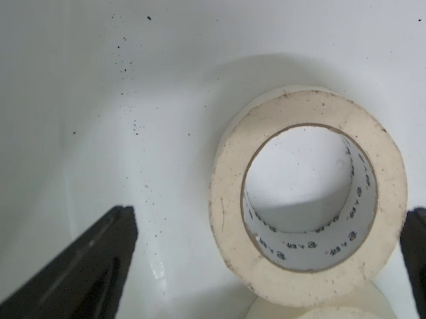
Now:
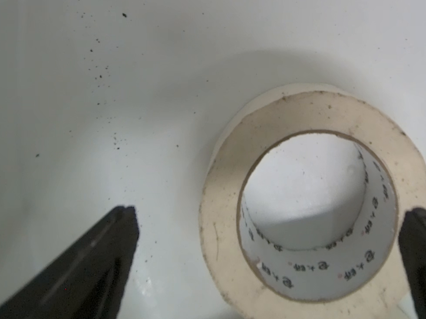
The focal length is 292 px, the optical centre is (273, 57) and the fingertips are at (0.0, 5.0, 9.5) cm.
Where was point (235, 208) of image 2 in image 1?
[239, 187]
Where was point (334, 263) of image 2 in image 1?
[321, 243]
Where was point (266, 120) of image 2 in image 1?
[269, 112]
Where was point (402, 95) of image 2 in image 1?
[387, 99]
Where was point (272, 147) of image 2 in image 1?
[273, 136]
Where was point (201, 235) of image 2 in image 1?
[210, 208]
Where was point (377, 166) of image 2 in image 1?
[361, 157]
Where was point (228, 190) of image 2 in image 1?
[234, 171]
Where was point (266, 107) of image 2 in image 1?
[270, 101]
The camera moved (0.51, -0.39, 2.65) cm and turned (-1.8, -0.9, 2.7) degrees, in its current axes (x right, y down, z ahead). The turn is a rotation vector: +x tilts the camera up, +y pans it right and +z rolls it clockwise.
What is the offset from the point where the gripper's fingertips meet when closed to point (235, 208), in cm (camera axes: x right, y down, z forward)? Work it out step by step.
In image 1: (239, 187)
Lens distortion: small
Without the rotation = (239, 187) rotated by (1.8, 0.9, -2.7) degrees = (250, 177)
Shift in y = 177 − 208 = -31 px
Pixels from centre = 177 − 57 = 120 px
Depth = (focal length × move down − pixels from centre × move ahead) ÷ shift = (292 × (-0.39) − 120 × 2.65) ÷ (-31) = (-113.88 − 318) ÷ (-31) = -431.88 ÷ (-31) = 13.9 cm
Right of the camera ≈ -1.8 cm
Down from the camera ≈ 6.8 cm
Offset = (right, down, depth) − fingertips = (-1.8, 6.8, 13.9) − (0.0, 5.0, 9.5) = (-1.8, 1.8, 4.4) cm
Would closing now pinch that exact spot? no
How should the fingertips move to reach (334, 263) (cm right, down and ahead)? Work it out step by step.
In image 1: (321, 243)
Lens distortion: small
Without the rotation = (321, 243) rotated by (1.8, 0.9, -2.7) degrees = (333, 228)
Shift in y = 228 − 263 = -35 px
Pixels from centre = 228 − 57 = 171 px
Depth = (focal length × move down − pixels from centre × move ahead) ÷ shift = (292 × (-0.39) − 171 × 2.65) ÷ (-35) = (-113.88 − 453.15) ÷ (-35) = -567.03 ÷ (-35) = 16.2 cm
Right of the camera ≈ 3.4 cm
Down from the camera ≈ 10.7 cm
Offset = (right, down, depth) − fingertips = (3.4, 10.7, 16.2) − (0.0, 5.0, 9.5) = (3.4, 5.7, 6.7) cm
Would closing now pinch that exact spot? no
